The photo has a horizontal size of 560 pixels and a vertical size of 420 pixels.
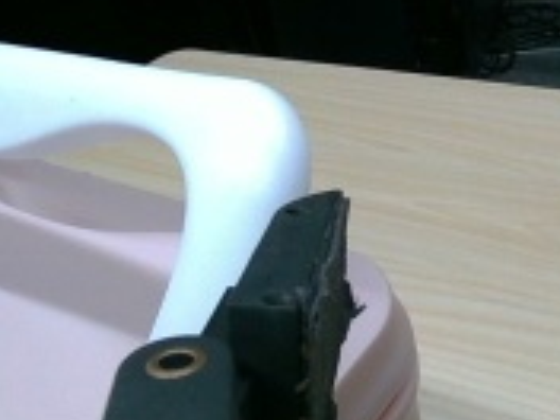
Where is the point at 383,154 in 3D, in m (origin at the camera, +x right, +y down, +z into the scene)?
(0.074, -0.040, 0.485)

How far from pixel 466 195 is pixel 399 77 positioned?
0.190m

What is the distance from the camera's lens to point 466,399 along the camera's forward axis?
302 mm

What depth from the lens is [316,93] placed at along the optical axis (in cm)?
58.8

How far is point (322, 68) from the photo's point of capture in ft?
2.069

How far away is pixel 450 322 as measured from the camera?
341mm

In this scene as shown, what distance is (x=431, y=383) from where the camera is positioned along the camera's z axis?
0.315 metres

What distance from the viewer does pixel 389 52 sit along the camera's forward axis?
1696 mm

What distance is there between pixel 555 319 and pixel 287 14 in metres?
1.510

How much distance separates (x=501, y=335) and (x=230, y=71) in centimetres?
42.3

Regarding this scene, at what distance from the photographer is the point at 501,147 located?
45.9 centimetres

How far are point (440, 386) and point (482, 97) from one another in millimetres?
284

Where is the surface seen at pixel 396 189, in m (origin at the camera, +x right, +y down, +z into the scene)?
(0.077, -0.014, 0.447)

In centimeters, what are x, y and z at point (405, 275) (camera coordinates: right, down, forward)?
(7.0, 3.6, 37.9)

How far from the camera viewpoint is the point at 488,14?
1.972 meters

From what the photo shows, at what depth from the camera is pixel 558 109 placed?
48.3 cm
